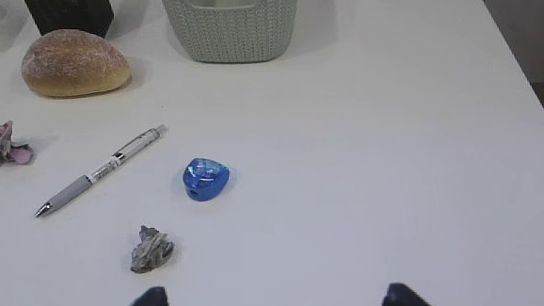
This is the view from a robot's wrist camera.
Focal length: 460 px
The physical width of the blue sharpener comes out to 1.6 inches.
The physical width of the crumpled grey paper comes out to 1.1 inches.
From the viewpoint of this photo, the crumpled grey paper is 14.6 inches away.
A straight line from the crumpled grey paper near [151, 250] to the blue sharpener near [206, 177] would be 3.3 inches long.
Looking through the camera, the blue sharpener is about 16.3 inches away.
